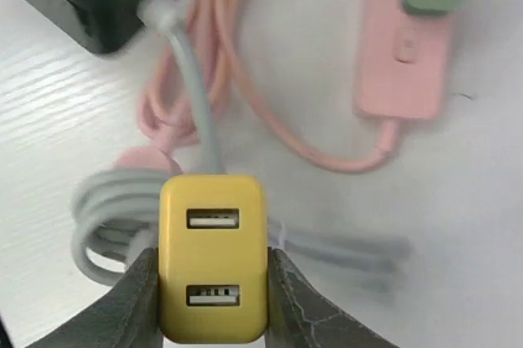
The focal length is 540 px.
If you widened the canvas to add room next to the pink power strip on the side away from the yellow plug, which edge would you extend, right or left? Right
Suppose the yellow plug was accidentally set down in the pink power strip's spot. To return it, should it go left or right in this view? Left
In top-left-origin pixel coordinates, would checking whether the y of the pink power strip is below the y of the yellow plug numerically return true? Yes
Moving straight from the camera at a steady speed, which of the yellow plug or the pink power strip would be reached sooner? The yellow plug
